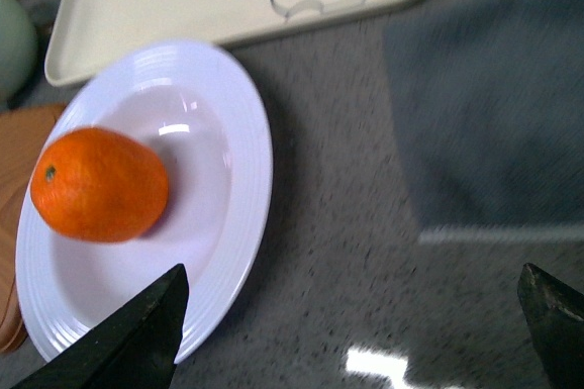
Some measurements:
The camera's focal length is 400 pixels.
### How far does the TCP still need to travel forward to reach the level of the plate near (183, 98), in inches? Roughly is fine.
7 in

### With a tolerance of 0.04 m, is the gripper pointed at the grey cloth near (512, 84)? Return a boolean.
false

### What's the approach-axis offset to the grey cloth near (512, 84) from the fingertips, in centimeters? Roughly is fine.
10 cm

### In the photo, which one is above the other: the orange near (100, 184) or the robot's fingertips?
the orange near (100, 184)

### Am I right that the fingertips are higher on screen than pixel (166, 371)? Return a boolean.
true

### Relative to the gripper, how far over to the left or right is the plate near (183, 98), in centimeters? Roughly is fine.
left: 10 cm

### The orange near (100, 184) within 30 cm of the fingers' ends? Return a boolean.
true

